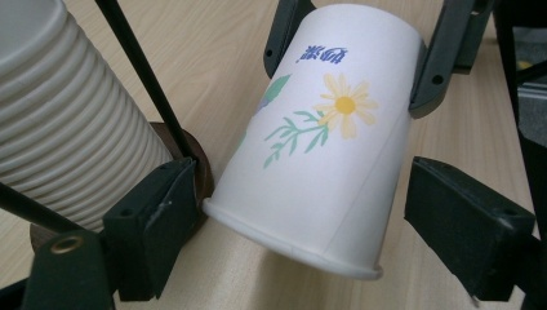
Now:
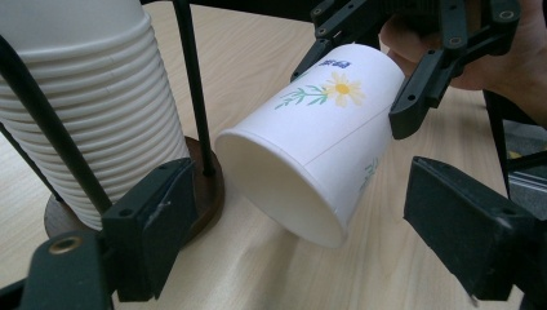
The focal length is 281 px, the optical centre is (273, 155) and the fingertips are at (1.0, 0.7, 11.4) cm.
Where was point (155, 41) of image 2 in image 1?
[81, 33]
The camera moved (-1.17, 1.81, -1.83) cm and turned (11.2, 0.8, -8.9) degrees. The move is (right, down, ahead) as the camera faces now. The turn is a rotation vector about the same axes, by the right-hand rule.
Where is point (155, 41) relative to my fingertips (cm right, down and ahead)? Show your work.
Match in image 1: (81, 33)
Lens distortion: small
With the camera's turn undone = (81, 33) rotated by (-11.2, -0.8, 8.9) degrees = (105, 67)
Disparity in x = 105 - 155 = -50 px
Pixels from centre = 105 - 273 = -168 px
Depth = (focal length * move right - pixels from centre * move ahead) / disparity = (281 * (-1.17) - (-168) * (-1.83)) / (-50) = (-328.77 - 307.44) / (-50) = -636.21 / (-50) = 12.7 cm
Right of the camera = (x - centre x) * depth / focal length = (155 - 273) * 12.7 / 281 = -5.3 cm
Down from the camera = (y - centre y) * depth / focal length = (41 - 155) * 12.7 / 281 = -5.2 cm
From the fingertips = (right, down, depth) - fingertips = (-5.3, -5.2, 12.7) - (1.0, 0.7, 11.4) = (-6.3, -5.9, 1.3) cm
If I closed now, would that point be between the fingertips? no
